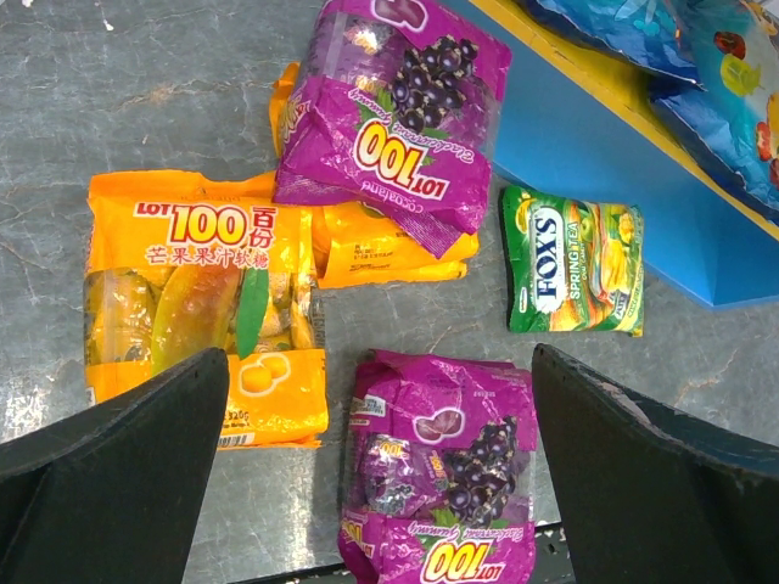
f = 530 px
Which side edge of the frame is the green candy bag at [575, 240] closest to: right or left?
right
Which way, left or right, should you tell someone standing behind the camera and facing the same way to turn so the orange bag at [199, 267] is straight ahead?
left
